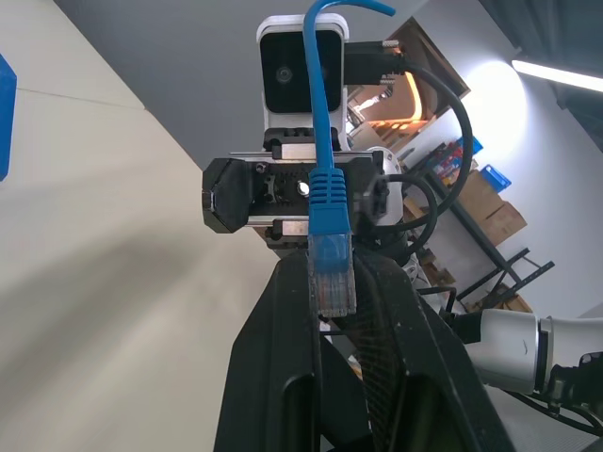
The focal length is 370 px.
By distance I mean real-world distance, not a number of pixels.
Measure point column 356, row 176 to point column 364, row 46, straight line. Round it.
~7 centimeters
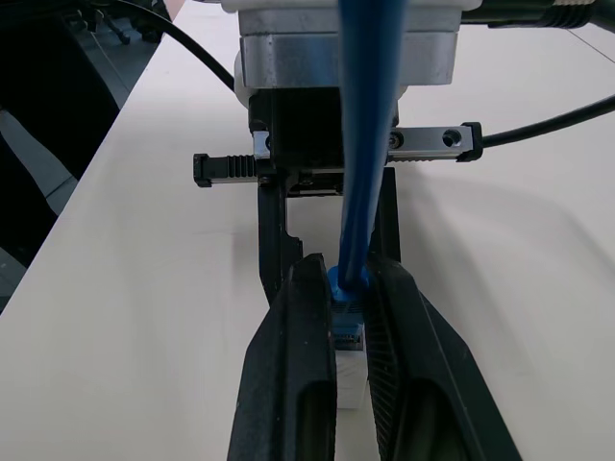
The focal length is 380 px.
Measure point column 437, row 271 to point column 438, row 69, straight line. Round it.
~11 centimeters
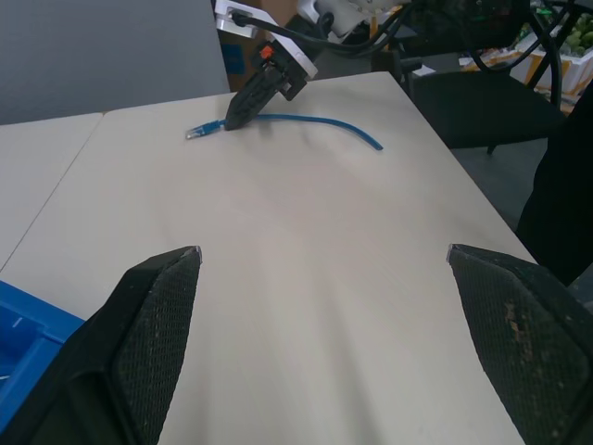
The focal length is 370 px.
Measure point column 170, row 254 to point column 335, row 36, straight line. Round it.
~34 centimeters
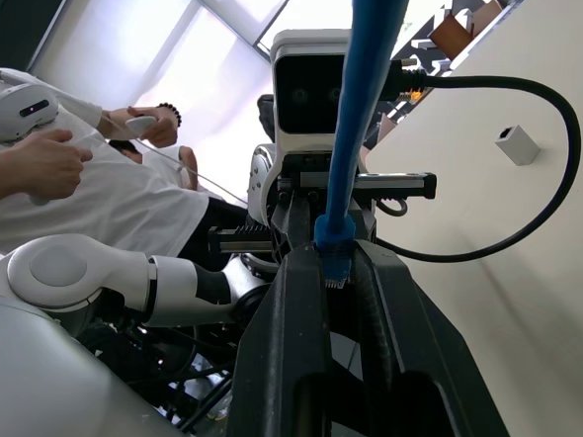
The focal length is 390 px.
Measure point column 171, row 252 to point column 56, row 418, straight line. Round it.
~73 centimeters
